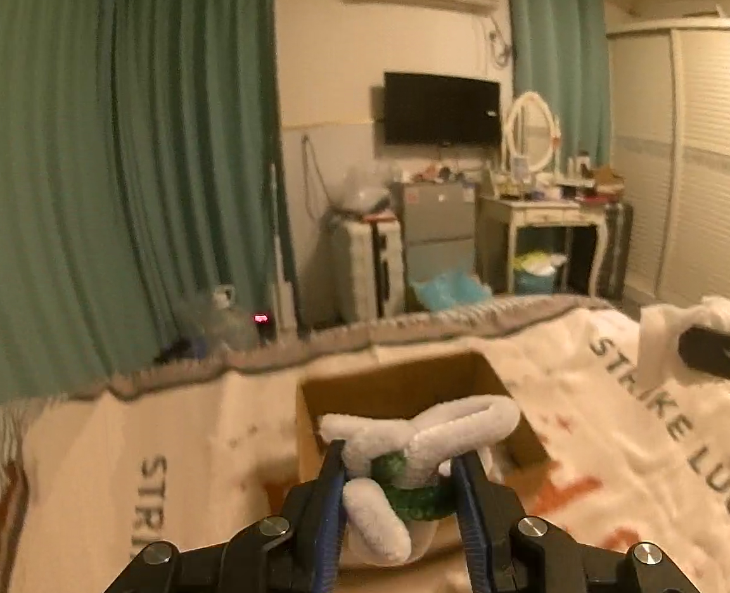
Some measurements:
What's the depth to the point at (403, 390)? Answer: ~45cm.
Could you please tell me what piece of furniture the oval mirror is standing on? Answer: The dressing table
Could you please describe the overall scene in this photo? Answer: A black two-jaw gripper is holding a soft white and green item above an open box, which rests on a cream cover with printed lettering. Behind it is a room with green curtains, a wall-mounted screen, a small fridge and a dressing table. A pale louvred wardrobe stands on the right.
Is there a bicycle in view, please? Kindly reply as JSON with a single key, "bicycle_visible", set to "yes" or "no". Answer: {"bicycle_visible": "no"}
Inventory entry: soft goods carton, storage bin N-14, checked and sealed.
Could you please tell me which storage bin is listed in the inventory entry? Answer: N-14
